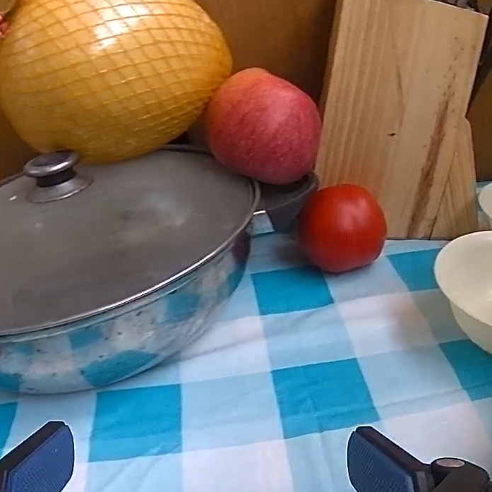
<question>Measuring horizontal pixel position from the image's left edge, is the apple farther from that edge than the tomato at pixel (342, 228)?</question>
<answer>No.</answer>
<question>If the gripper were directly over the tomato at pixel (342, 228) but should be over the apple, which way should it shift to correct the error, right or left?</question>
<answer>Left.</answer>
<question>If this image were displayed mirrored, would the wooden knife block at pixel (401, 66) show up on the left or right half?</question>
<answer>Left.</answer>
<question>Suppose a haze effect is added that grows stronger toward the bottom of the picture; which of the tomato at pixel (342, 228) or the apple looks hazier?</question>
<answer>The tomato.</answer>
